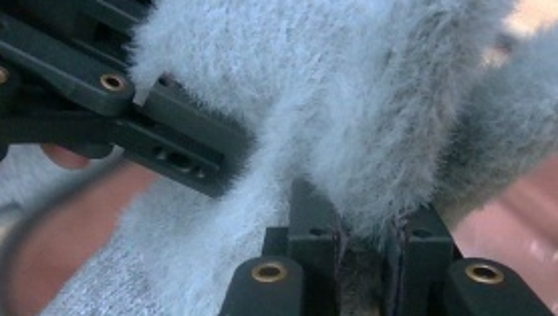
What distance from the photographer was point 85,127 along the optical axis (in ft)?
0.356

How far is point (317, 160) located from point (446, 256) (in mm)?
33

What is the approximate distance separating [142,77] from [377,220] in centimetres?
6.2

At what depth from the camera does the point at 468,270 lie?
67mm

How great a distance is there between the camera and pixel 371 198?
0.086 meters

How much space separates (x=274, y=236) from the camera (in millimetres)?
90

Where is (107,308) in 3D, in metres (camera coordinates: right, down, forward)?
(-0.061, 0.054, 0.158)

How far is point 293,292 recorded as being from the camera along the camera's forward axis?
0.208 feet

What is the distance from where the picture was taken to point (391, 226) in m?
0.085

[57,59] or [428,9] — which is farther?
[57,59]

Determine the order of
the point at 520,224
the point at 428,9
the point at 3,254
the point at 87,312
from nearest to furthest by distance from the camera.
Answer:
the point at 428,9
the point at 87,312
the point at 3,254
the point at 520,224

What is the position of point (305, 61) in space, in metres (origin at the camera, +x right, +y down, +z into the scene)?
(0.006, -0.021, 0.096)

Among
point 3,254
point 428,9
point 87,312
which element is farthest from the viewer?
point 3,254

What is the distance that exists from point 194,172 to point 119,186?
15.4 cm

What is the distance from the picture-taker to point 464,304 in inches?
2.35

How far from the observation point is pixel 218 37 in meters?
0.110

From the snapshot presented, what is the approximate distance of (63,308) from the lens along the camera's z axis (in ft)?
0.550

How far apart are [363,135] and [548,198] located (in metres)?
0.210

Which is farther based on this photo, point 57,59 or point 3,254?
point 3,254

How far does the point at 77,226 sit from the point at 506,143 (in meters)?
0.220

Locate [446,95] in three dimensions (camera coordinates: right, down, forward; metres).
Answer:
(0.032, -0.012, 0.081)

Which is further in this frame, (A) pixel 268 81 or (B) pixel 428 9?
(A) pixel 268 81
